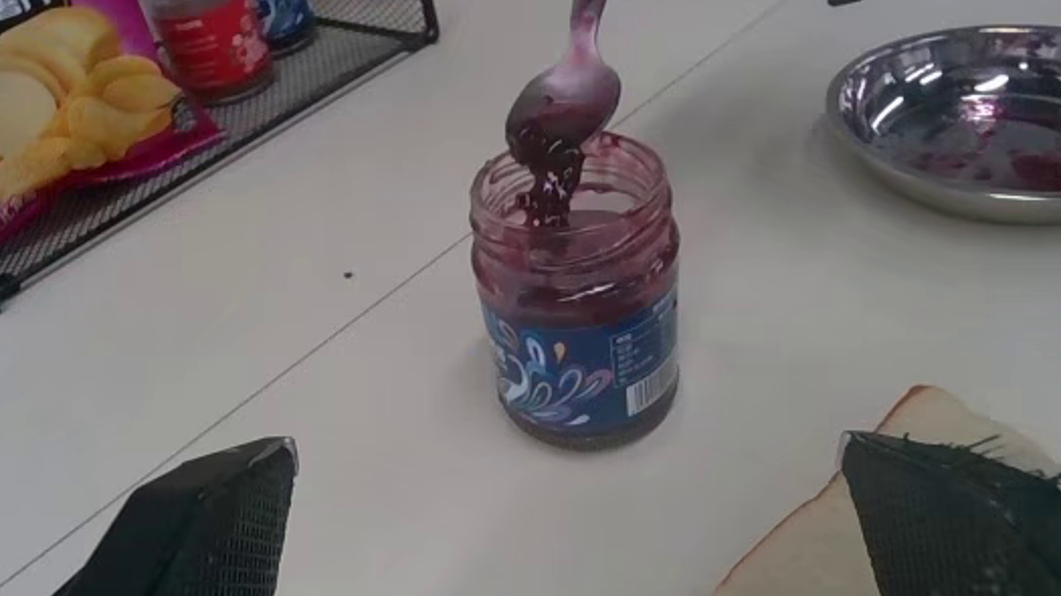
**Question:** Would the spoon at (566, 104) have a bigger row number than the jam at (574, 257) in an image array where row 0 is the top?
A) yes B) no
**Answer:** B

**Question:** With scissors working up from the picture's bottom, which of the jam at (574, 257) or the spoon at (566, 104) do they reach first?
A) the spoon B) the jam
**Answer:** B

